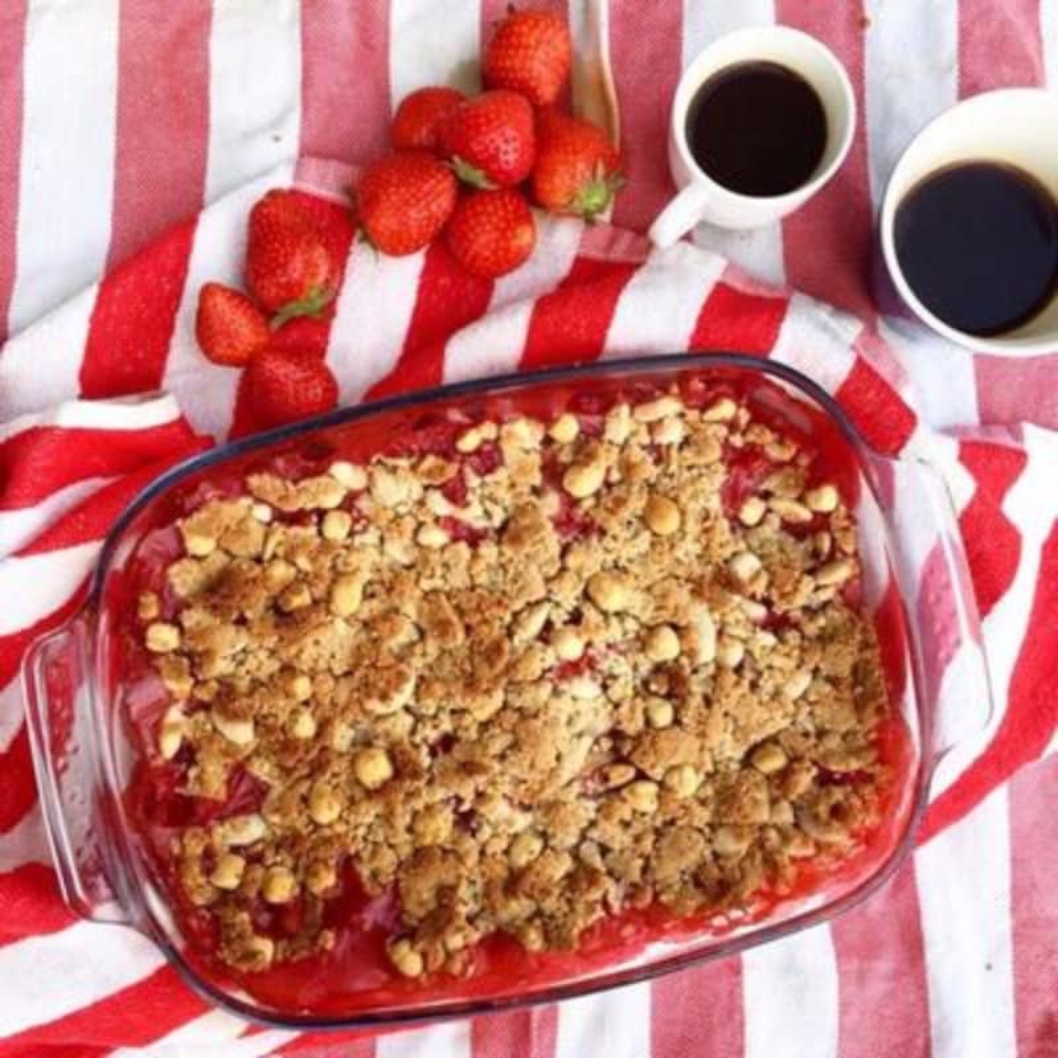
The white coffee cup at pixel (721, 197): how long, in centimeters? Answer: ~9.0 cm
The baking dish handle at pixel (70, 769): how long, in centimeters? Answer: ~10.0 cm
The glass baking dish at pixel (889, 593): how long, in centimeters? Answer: ~33.1 cm
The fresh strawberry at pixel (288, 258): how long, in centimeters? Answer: ~4.6 cm
